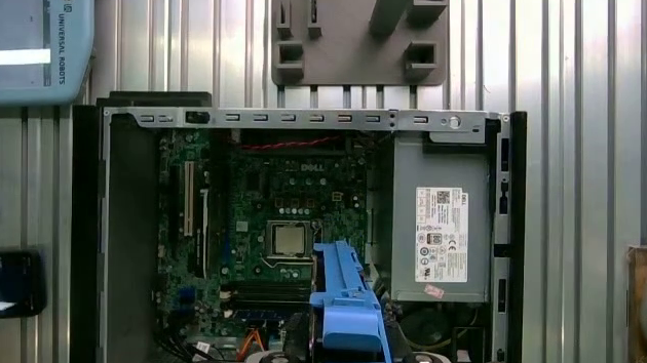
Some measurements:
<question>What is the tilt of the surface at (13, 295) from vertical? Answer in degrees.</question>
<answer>around 89°</answer>
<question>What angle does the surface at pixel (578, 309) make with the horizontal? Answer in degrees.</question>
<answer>around 0°</answer>
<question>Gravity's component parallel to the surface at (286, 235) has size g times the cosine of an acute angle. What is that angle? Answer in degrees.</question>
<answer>around 90°</answer>
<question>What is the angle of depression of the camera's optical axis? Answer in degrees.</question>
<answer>around 89°</answer>
